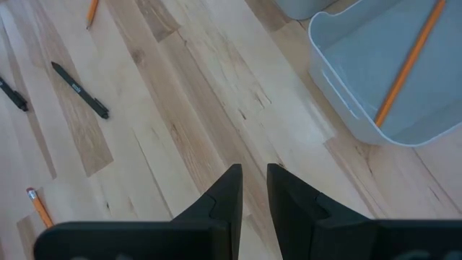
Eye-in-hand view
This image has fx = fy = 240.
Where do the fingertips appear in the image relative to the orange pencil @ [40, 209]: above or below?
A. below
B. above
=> B
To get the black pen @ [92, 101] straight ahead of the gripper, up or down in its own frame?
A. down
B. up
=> A
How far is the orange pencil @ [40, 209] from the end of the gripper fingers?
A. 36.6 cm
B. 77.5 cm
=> A
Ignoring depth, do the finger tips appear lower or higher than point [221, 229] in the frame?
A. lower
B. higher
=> B
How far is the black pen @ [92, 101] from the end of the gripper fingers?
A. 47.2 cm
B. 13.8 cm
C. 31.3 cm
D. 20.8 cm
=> C
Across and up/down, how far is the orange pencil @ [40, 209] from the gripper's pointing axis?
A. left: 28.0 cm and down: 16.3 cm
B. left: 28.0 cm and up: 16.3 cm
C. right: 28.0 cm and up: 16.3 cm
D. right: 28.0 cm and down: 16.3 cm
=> A
